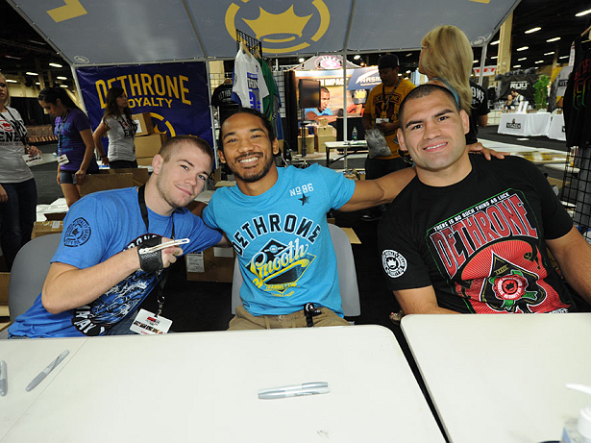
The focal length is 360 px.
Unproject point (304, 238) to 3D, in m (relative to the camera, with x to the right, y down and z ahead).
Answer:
(0.04, 0.08, 1.55)

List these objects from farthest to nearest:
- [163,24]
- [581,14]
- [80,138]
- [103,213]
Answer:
[581,14] > [163,24] > [80,138] > [103,213]

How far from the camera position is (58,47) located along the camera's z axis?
4691 millimetres

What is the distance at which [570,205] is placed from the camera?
4123 millimetres

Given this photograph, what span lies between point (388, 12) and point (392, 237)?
13.5ft

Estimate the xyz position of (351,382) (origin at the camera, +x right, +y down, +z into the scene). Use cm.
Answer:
(13, 38, 85)

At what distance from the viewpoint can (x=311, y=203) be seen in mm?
1580

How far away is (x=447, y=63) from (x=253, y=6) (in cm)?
320

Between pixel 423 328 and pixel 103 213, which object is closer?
pixel 423 328

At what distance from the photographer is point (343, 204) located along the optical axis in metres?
1.66

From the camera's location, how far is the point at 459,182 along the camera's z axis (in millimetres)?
1528

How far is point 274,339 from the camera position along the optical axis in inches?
39.6

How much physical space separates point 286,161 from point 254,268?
148 inches

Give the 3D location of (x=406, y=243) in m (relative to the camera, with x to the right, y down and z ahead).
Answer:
(0.45, 0.09, 1.47)

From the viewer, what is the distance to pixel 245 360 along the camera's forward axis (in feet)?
3.03

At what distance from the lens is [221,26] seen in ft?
15.1

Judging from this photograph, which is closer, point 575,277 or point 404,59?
point 575,277

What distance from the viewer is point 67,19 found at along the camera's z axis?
4.24 meters

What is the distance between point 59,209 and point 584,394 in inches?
243

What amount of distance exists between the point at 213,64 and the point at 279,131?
2992mm

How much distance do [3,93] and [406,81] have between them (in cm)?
371

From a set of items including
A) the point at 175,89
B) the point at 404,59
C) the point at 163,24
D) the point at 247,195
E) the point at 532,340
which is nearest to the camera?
the point at 532,340

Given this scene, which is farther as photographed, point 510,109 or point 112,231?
point 510,109
